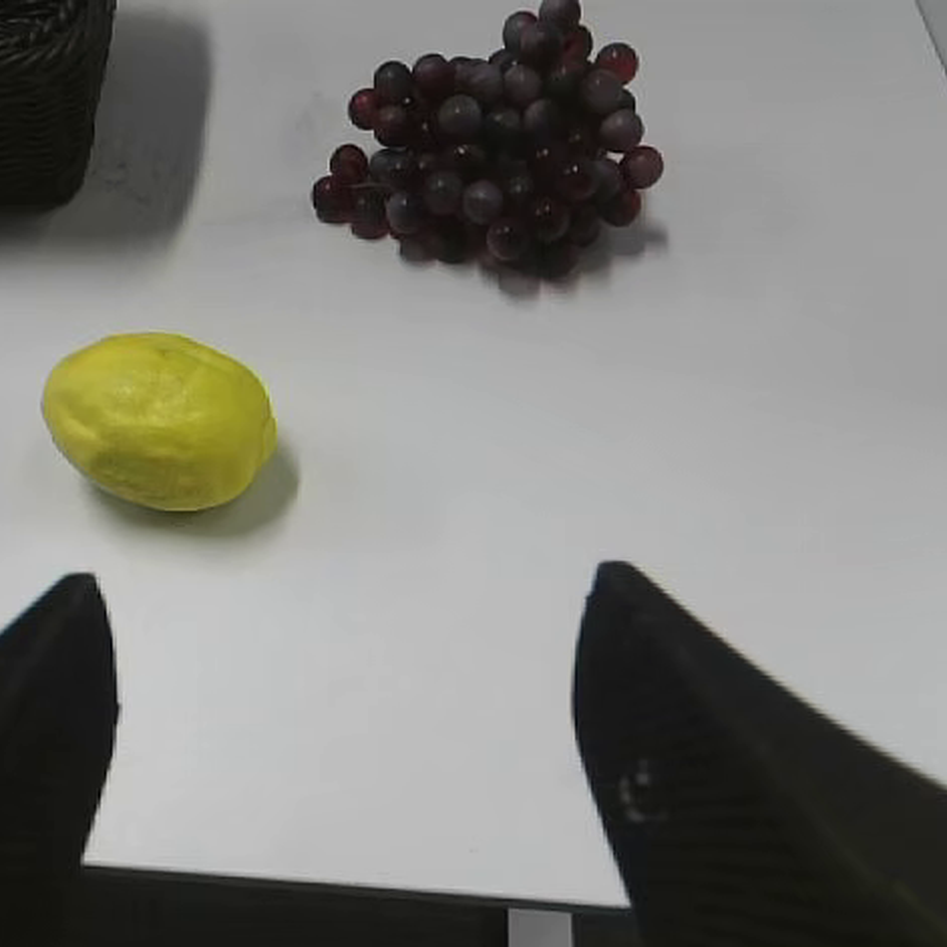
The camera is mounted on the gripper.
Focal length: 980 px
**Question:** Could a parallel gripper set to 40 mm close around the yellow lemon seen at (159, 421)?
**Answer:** no

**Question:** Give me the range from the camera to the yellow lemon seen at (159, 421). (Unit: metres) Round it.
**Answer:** 0.36

